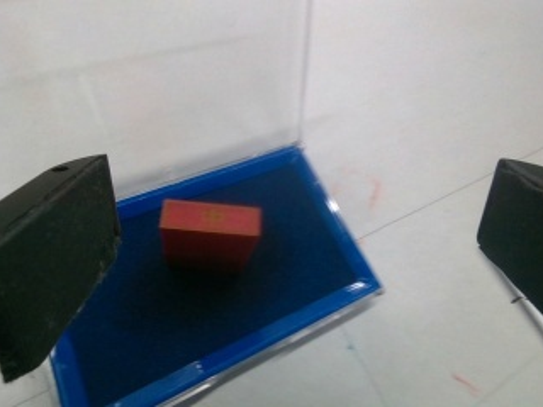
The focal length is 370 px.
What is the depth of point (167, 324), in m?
0.144
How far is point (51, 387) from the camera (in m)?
0.139
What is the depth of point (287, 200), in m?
0.180
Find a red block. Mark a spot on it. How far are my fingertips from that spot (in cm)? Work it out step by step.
Where the fingertips would meet: at (289, 187), depth ≈ 10.8 cm
Red block: at (209, 231), depth ≈ 12.2 cm
Ahead = object depth − fingertip depth = 12.2 − 10.8 = 1.4 cm
Right of the fingertips ≈ -2.6 cm
Down from the fingertips ≈ 1.4 cm
Distance = √(ahead² + right² + down²) = √(1.4² + (-2.6)² + 1.4²) = 3.3 cm
